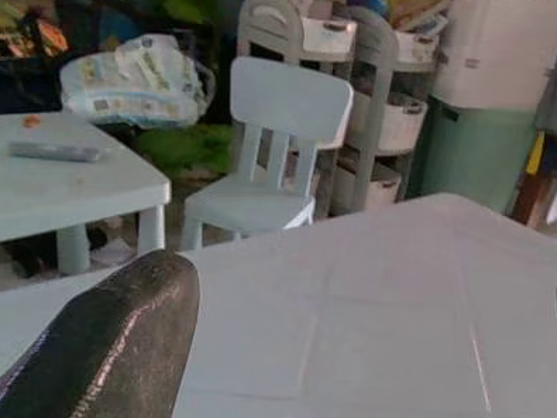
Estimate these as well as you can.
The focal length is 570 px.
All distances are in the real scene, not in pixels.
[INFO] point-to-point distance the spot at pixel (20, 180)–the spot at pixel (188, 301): 1090 millimeters
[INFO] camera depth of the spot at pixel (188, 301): 100 millimeters
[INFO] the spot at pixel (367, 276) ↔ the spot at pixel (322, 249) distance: 46 millimeters
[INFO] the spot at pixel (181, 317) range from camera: 96 millimeters
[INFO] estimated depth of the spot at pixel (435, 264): 467 millimeters
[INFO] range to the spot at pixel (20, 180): 1091 millimeters
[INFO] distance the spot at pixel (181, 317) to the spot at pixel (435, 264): 401 millimeters
